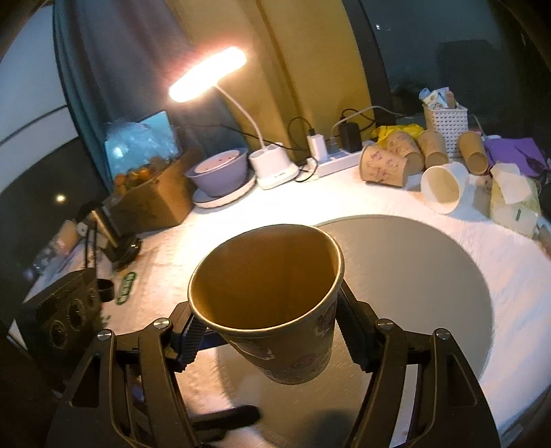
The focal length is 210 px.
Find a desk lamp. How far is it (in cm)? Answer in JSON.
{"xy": [272, 165], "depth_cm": 50.2}
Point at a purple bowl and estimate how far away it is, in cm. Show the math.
Location: (226, 176)
Opposite edges: (197, 186), (247, 162)
Size in pixels = sqrt((247 - 197)^2 + (186 - 162)^2) = 55 px
True size: about 13.1 cm
Depth = focal length * true size / size in pixels = 210 * 13.1 / 55 = 50.0 cm
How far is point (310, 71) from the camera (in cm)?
37.6
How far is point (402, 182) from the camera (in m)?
0.313
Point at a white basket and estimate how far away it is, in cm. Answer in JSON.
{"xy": [437, 120], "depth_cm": 31.1}
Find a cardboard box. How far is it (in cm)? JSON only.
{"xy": [161, 203], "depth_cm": 44.0}
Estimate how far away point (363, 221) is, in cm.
29.3
